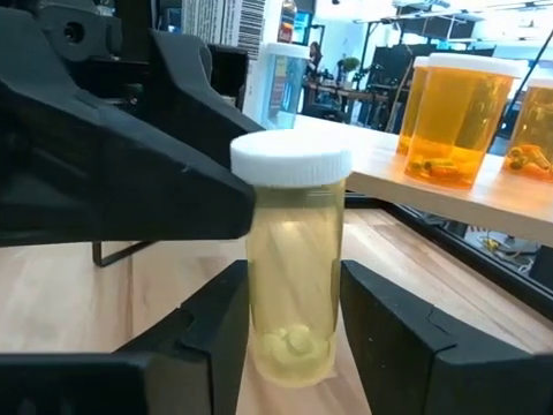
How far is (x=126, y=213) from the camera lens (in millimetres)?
88

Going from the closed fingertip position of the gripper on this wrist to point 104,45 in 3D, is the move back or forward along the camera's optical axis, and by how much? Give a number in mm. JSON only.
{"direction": "forward", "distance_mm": 29}

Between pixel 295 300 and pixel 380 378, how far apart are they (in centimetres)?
2.5

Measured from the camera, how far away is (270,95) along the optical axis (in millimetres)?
235

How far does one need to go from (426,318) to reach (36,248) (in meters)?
0.39

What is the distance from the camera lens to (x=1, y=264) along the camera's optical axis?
0.32m

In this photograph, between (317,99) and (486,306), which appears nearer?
(486,306)

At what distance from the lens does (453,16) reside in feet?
14.33

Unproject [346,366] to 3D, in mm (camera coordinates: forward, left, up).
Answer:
(274, -51, -116)

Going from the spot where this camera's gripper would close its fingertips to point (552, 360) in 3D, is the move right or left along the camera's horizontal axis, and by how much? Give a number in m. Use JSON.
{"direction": "right", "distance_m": 0.021}

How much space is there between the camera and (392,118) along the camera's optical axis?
4534 mm

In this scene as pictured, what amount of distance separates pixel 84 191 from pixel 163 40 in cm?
6.8

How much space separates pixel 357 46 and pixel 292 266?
5.49m

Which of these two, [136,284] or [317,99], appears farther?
[317,99]

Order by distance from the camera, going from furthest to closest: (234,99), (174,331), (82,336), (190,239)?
(82,336), (234,99), (190,239), (174,331)

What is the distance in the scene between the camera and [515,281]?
0.41 meters

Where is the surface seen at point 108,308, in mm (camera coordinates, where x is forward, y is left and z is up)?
(290, 133, -80)

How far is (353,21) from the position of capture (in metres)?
4.96

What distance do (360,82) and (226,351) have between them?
5.36 metres

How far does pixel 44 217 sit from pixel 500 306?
0.43 metres

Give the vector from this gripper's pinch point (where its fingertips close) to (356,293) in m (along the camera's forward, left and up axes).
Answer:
(-0.019, -0.013, -0.002)

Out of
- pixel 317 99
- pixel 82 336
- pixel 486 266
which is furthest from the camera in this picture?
pixel 317 99

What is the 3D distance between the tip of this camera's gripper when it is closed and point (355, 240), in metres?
0.39

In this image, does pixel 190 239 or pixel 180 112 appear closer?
pixel 190 239

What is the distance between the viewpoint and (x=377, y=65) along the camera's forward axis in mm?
4639

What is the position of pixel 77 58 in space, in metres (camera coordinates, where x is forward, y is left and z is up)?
(0.129, 0.071, 0.053)

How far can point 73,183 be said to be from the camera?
90 mm
